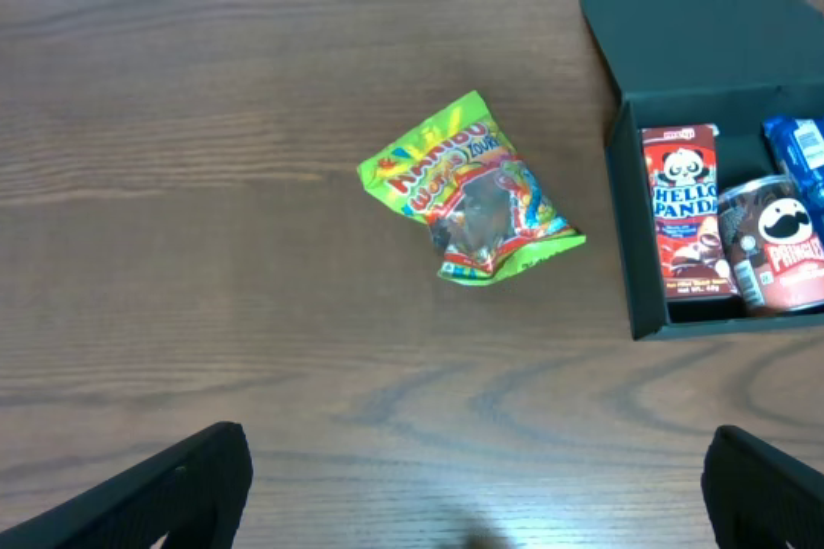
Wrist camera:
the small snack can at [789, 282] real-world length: 10.0 cm
